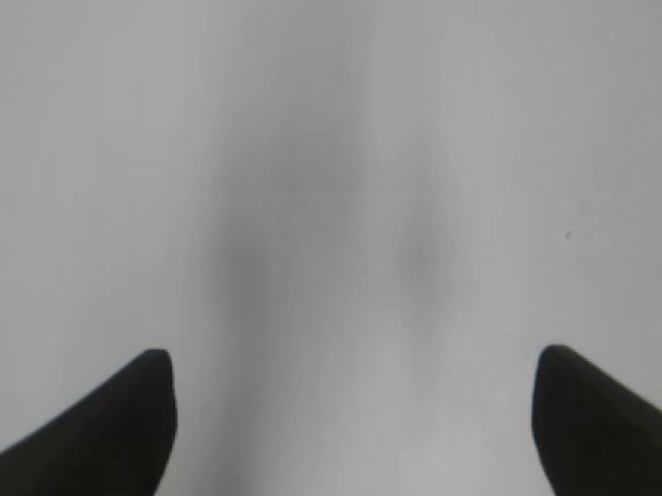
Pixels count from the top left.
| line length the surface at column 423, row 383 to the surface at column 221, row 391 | 11.9cm. |
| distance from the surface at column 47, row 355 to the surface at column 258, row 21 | 24.4cm. |
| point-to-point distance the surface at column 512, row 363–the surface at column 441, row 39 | 19.4cm. |
